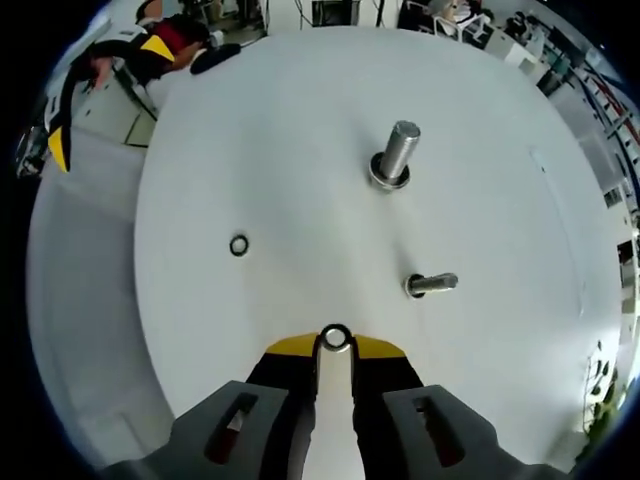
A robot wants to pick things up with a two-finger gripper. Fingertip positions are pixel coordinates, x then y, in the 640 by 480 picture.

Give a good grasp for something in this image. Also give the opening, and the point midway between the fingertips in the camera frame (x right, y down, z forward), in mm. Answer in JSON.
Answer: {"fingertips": [[397, 293], [458, 275]], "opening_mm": 49, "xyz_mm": [69, 26, 129]}

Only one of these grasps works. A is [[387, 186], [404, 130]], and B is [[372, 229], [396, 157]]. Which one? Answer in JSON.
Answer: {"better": "A", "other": "finger_hits_object"}

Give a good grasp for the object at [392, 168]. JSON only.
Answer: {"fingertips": [[366, 149], [423, 167]]}

